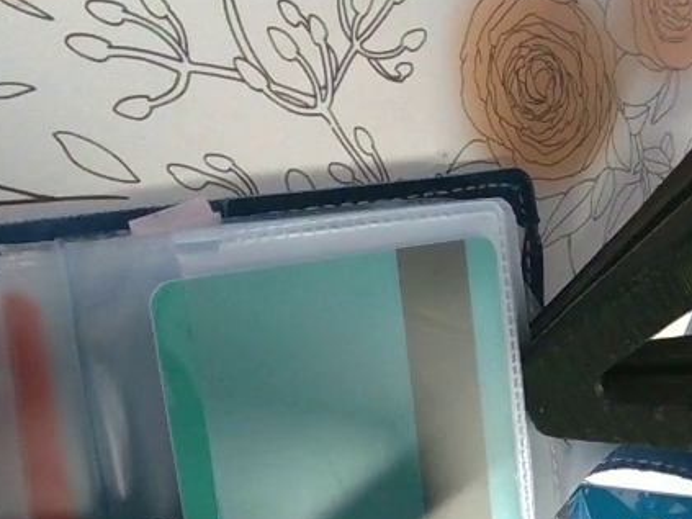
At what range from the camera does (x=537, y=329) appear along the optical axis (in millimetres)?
121

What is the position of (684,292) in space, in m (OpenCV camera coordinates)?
(0.047, 0.004, 0.094)

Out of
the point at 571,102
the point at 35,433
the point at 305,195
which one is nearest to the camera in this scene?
the point at 35,433

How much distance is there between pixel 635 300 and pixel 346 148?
5.0 cm

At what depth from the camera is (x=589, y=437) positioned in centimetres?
11.4

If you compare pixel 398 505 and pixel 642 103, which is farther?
pixel 642 103

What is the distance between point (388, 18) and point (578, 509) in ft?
0.333

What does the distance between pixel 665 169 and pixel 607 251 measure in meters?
0.047

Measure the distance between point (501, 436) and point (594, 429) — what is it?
1.5 cm

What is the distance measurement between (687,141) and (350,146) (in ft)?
0.274

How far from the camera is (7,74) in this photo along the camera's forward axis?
0.305ft

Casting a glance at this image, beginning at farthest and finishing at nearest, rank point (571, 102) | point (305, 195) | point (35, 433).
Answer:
point (571, 102)
point (305, 195)
point (35, 433)

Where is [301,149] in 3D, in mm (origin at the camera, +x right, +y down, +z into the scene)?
(-7, -17, 111)

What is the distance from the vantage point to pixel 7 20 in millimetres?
93

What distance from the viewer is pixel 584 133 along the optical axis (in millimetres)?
138

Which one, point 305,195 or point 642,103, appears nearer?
point 305,195

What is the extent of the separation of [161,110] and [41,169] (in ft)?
0.058

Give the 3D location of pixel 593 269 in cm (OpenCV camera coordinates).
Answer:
(4.1, 0.2, 11.5)

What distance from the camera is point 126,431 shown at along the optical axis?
9.6 centimetres

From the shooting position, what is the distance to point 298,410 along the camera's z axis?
0.317 feet

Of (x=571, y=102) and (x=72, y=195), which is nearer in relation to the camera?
(x=72, y=195)

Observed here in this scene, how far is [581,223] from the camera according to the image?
138 mm

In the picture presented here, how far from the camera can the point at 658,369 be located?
0.113 metres
